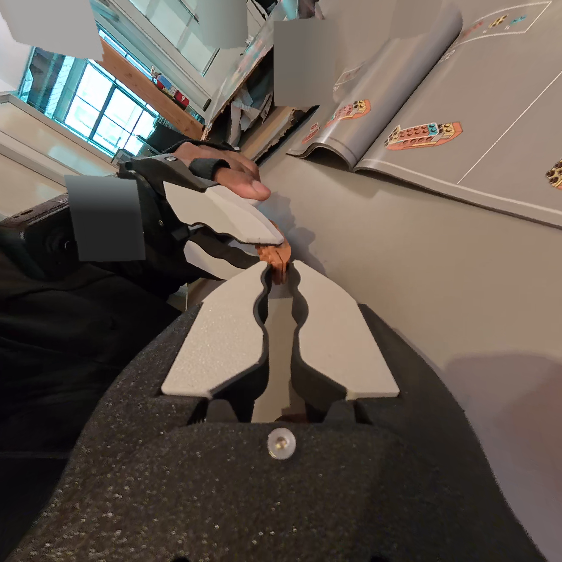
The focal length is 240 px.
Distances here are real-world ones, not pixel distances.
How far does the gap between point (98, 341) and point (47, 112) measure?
5542 mm

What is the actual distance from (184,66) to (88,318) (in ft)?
20.17

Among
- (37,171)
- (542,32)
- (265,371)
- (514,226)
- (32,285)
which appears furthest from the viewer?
(37,171)

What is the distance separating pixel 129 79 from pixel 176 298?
287.2 centimetres

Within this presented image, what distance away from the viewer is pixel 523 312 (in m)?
0.10

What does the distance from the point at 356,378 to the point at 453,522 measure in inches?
1.23

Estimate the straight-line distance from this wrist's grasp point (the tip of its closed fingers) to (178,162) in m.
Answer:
0.10

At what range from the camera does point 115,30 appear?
386.1 cm

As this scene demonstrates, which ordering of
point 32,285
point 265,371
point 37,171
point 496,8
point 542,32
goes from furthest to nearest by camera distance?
point 37,171 > point 32,285 > point 496,8 > point 542,32 > point 265,371

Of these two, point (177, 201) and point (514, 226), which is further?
point (177, 201)

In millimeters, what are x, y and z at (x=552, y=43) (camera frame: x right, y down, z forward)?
(152, -133, 132)

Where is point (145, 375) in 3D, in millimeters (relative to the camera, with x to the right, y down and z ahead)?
(-38, 27, 67)

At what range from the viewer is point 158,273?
1.241ft

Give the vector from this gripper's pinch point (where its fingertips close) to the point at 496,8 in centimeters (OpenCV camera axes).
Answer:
(16.1, -19.3, 3.2)

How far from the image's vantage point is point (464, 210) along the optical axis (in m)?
0.14

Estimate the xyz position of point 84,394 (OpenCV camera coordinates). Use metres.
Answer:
(-0.172, 0.099, 0.207)

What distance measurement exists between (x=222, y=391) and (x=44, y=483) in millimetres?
216

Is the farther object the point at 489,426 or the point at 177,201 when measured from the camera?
the point at 177,201

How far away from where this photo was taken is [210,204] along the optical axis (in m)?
0.15

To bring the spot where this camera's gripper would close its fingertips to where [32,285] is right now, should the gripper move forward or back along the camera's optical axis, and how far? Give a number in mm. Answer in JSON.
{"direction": "forward", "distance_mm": 92}

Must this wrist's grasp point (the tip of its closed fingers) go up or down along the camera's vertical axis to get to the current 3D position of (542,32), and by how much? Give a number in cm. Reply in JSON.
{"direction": "up", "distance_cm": 13.5}

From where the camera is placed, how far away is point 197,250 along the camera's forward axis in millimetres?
186

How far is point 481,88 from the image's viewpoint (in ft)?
0.49

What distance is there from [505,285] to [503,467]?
7.4 centimetres

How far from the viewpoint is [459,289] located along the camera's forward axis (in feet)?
0.40

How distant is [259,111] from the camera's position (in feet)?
1.49

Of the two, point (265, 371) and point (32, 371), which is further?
point (32, 371)
